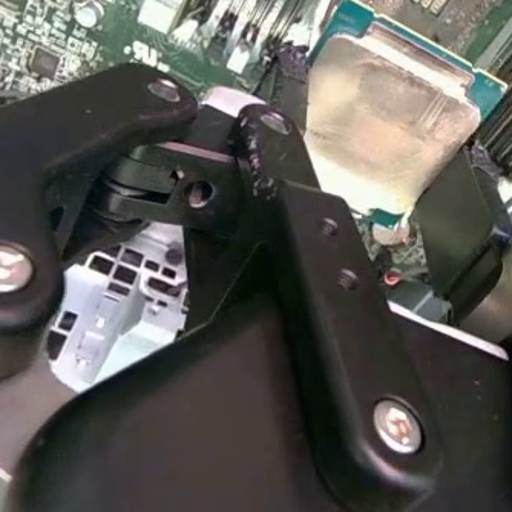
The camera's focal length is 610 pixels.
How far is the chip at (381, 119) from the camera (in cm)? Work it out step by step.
True span ≈ 4.1 cm
Opposite edges: (309, 77), (449, 159)
Span in the image = √((449 - 309)² + (159 - 77)²) = 162 px
Depth = focal length · true span / span in the image = 610 · 4.1 / 162 = 15.4 cm
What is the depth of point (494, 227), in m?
0.125
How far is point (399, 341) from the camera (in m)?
0.073
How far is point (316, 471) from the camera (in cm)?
6.1
